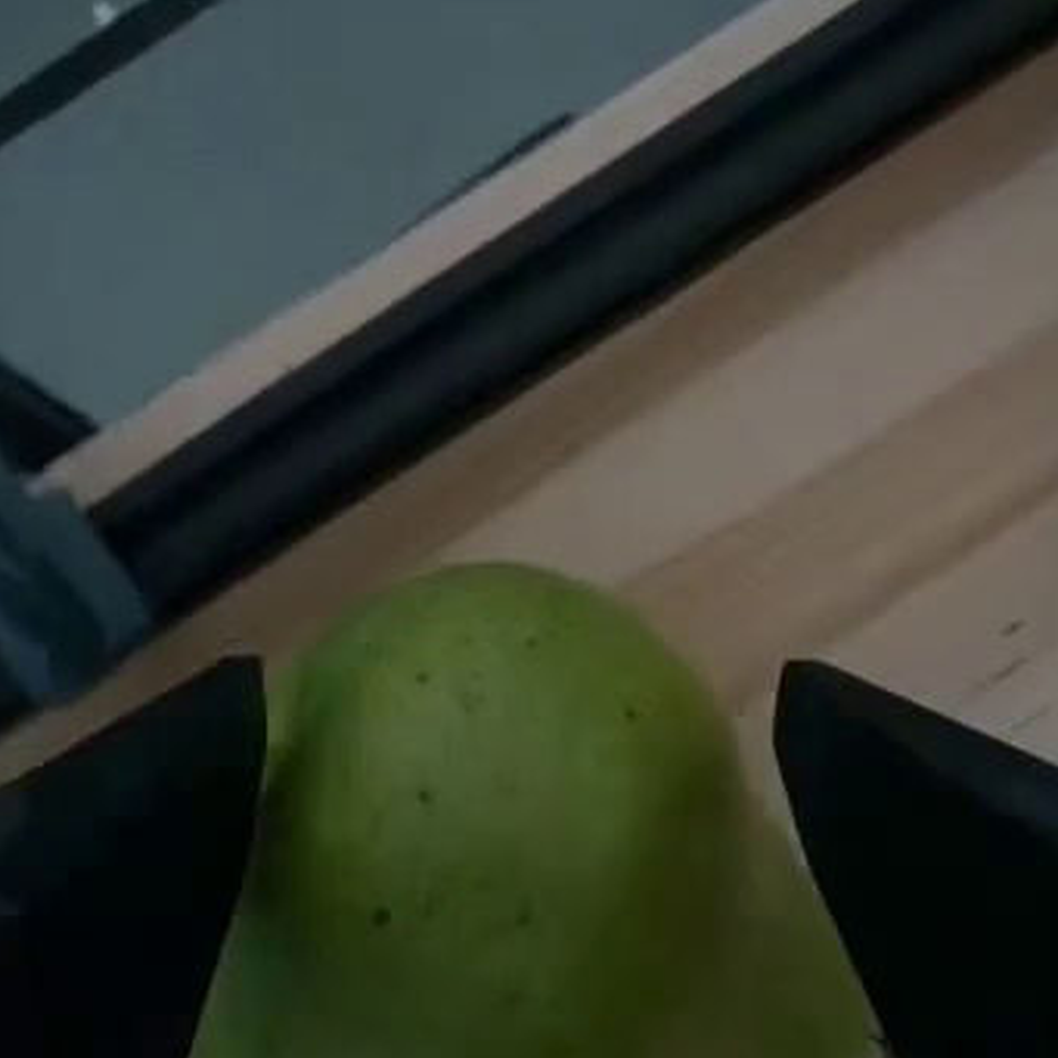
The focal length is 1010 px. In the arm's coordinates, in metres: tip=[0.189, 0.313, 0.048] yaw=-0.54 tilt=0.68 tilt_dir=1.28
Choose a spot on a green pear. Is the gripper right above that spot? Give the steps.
Green pear: at (488, 811)
Where the gripper would land: (541, 717)
Offset right in the picture ≈ -0.004 m
Offset up in the picture ≈ -0.011 m
Picture right, in the arm's axes = (cos(yaw), sin(yaw)) = (cos(-0.54), sin(-0.54)) = (0.858, -0.514)
Picture up, in the arm's axes = (-sin(yaw), cos(yaw)) = (0.514, 0.858)
Move = offset right × picture right + offset up × picture up = -0.004 × (0.858, -0.514) + (-0.011) × (0.514, 0.858) = (-0.009, -0.007) m
New position = tip + move = (0.189, 0.313) + (-0.009, -0.007) = (0.180, 0.306) m
Length of the move = √((-0.009)² + (-0.007)²) = 0.011 m
Lined up (within 0.02 m)? 0.011 < 0.02, so yes
